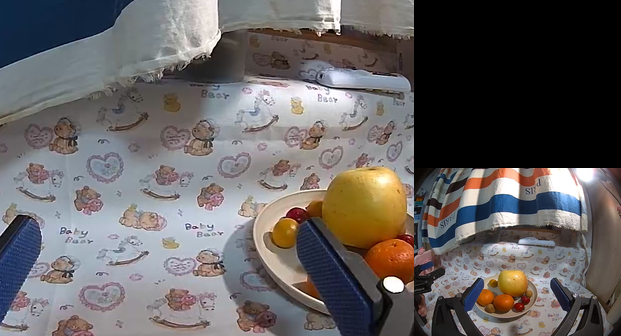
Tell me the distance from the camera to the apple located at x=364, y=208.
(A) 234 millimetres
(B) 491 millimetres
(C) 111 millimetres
(A) 234 millimetres
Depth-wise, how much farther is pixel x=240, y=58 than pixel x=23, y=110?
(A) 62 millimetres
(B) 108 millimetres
(B) 108 millimetres
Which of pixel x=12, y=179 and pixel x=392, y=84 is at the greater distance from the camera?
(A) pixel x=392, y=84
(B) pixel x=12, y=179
(A) pixel x=392, y=84
